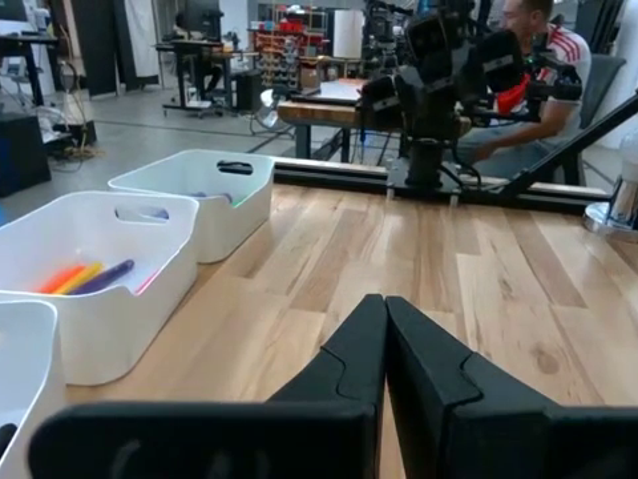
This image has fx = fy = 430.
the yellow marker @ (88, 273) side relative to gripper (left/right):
left
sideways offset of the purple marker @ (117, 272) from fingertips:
left by 253 millimetres
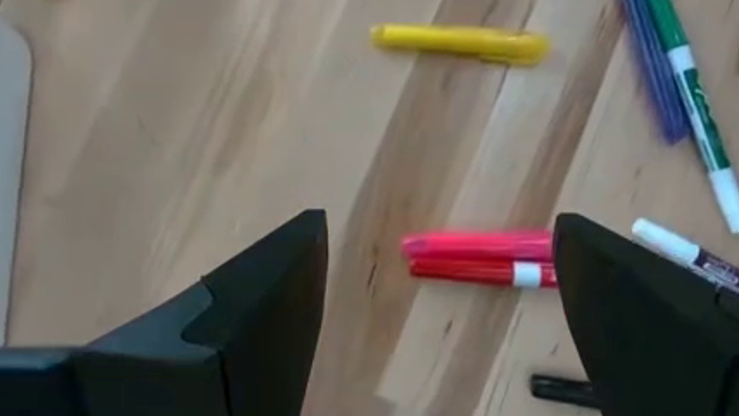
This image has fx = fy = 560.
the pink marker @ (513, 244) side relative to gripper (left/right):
right
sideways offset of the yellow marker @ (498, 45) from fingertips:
right by 36 millimetres
